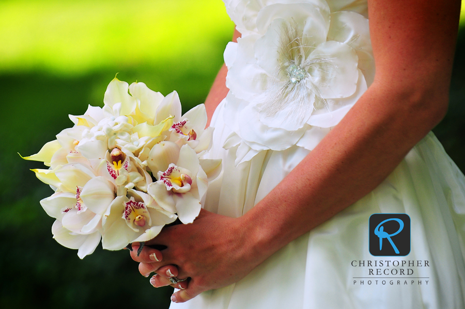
depth to the bridal bouquet seen at (127, 168) ... 0.543 m
the surface at (284, 207) distance from lens ... 0.552 m
the surface at (284, 27) vs the surface at (429, 47) farther ... The surface at (284, 27)
the surface at (321, 202) range from camera ... 0.540 m
